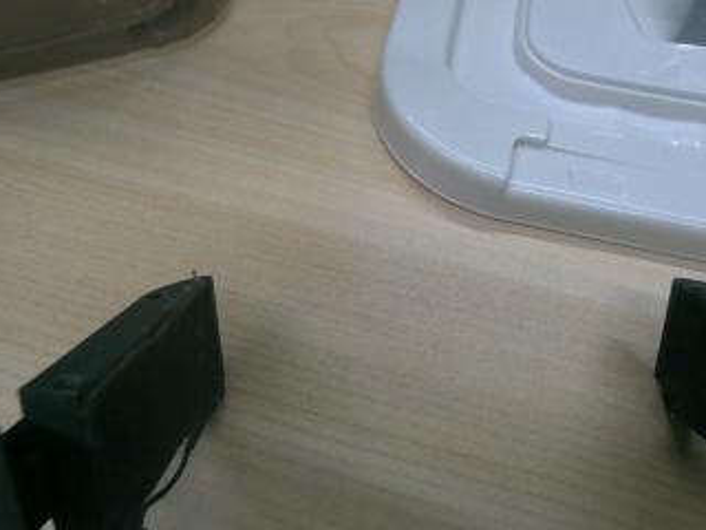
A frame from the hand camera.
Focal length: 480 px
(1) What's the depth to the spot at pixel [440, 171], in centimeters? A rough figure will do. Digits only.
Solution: 11
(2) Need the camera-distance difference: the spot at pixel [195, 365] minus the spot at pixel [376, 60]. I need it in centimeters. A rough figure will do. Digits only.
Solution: -7
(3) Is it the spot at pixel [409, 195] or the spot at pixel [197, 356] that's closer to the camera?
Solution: spot at pixel [197, 356]
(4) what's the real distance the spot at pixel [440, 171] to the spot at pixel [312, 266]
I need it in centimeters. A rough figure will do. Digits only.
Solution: 4
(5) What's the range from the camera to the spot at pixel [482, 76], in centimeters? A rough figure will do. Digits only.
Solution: 13
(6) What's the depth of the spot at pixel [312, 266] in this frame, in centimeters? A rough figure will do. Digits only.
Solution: 11
